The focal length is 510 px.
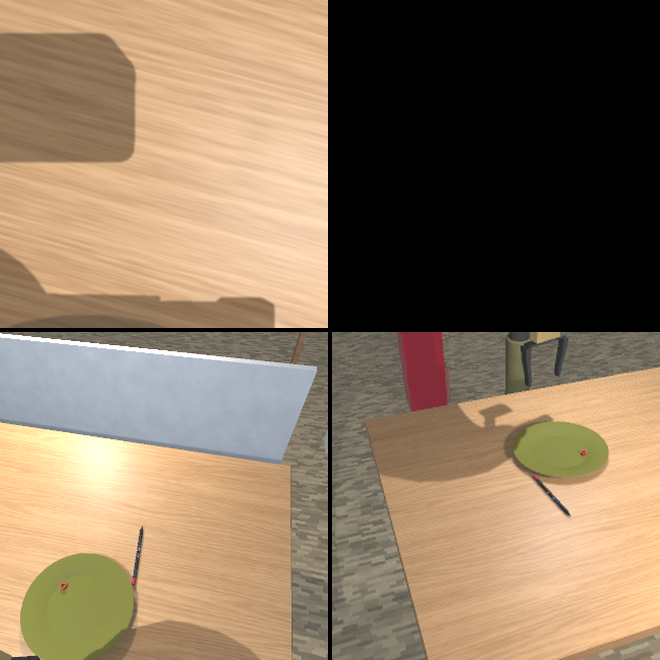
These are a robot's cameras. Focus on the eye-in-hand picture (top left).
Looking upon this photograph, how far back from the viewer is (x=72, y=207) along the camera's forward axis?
238 millimetres

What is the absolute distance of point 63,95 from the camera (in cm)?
24.0

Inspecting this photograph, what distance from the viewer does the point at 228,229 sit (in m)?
0.23

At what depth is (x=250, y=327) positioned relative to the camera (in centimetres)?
22.5

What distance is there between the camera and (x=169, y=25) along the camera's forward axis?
0.23 metres

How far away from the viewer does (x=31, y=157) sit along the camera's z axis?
242mm

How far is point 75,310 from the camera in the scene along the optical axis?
0.777 feet
